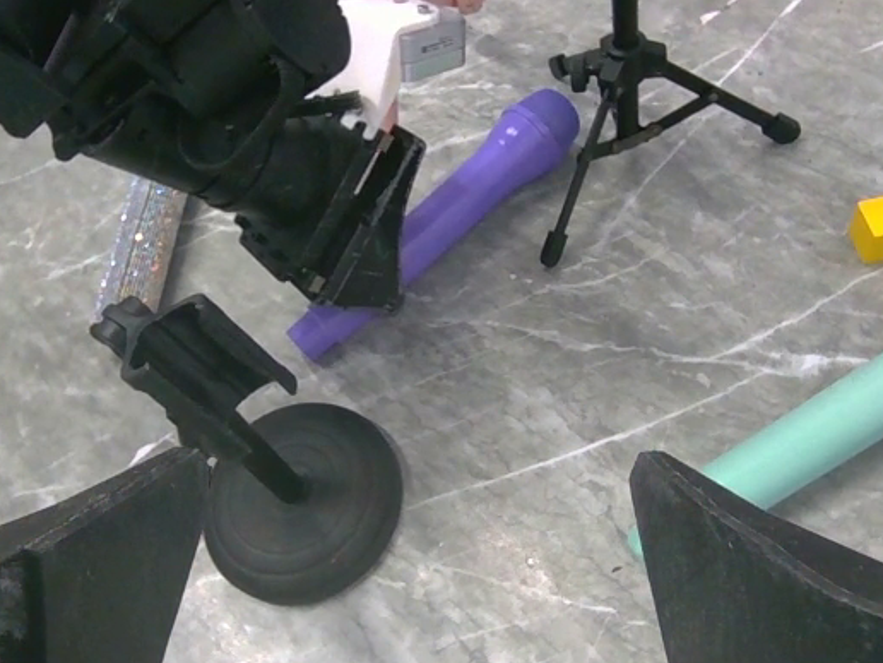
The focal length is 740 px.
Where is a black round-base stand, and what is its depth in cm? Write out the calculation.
Location: (295, 549)
Endpoints: (303, 405), (303, 603)
Size in pixels = 603 - 405 = 198 px
Actual size ≈ 11.3 cm
Depth = focal length × actual size / size in pixels = 740 × 11.3 / 198 = 42.2 cm
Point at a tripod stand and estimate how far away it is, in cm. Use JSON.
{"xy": [628, 60], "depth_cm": 42.6}
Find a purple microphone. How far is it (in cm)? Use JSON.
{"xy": [533, 136], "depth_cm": 46.6}
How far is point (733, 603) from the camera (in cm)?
9.8
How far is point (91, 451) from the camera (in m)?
0.47
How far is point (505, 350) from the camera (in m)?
0.44
